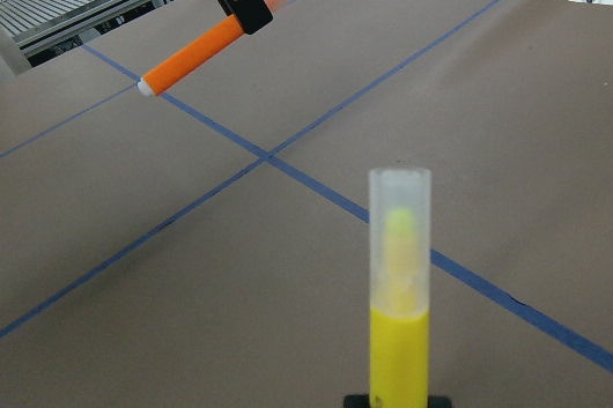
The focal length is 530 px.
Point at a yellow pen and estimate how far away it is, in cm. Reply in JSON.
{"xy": [399, 191], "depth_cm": 13.7}
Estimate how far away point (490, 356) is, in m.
0.306
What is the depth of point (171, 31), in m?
1.041
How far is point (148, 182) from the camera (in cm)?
58.4
